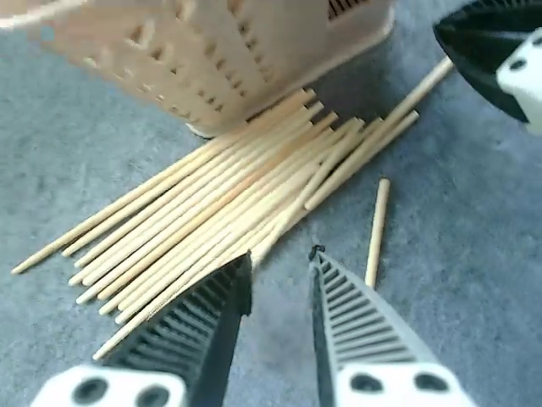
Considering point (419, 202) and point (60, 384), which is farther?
point (419, 202)

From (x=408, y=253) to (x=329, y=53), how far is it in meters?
0.123

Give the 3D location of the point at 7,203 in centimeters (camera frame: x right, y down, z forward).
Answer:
(-19.7, 0.1, 28.5)

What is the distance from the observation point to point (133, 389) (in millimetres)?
72

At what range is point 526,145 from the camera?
0.684 feet

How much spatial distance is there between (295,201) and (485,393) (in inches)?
5.82

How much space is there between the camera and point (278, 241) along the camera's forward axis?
237 mm

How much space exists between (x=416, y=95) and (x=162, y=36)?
151mm

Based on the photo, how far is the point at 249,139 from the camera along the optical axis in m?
0.240

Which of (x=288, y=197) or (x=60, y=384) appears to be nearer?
(x=60, y=384)

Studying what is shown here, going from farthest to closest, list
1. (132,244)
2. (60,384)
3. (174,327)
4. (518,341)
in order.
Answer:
(132,244), (518,341), (174,327), (60,384)

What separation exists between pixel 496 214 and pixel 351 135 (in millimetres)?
90

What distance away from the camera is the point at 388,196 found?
0.224 metres

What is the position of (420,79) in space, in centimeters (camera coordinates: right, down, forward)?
(8.7, -7.2, 22.3)

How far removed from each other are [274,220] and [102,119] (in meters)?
0.145

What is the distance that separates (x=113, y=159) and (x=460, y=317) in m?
0.240

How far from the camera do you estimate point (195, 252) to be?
247mm

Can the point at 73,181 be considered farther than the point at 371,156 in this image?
Yes

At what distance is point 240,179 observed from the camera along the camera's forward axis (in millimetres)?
240

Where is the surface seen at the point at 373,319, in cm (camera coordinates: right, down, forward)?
(2.6, 2.9, 9.5)

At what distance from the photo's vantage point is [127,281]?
256 mm

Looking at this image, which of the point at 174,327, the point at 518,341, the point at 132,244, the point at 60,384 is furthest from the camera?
the point at 132,244

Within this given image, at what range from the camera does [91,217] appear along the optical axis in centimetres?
26.4
